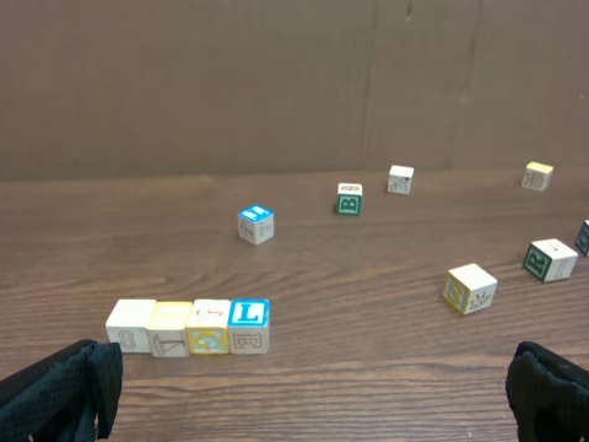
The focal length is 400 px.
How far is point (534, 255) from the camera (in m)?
0.392
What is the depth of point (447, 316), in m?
0.346
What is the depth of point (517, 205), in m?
0.525
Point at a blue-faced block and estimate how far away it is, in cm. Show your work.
Pixel: (249, 314)
Opposite edges: (249, 298), (249, 352)
Size in the image = 352 - 298 = 54 px
True size ≈ 4.1 cm
Depth = focal length × true size / size in the image = 400 × 4.1 / 54 = 30.4 cm
